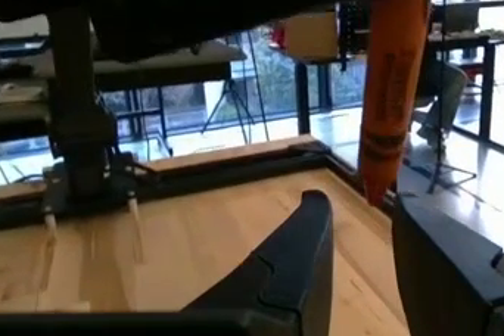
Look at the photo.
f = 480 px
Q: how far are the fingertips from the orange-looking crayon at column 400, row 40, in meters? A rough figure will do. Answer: Roughly 0.05 meters.
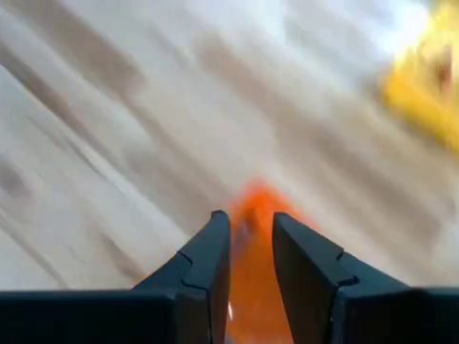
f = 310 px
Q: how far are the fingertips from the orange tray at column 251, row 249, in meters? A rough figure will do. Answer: Roughly 0.16 meters.
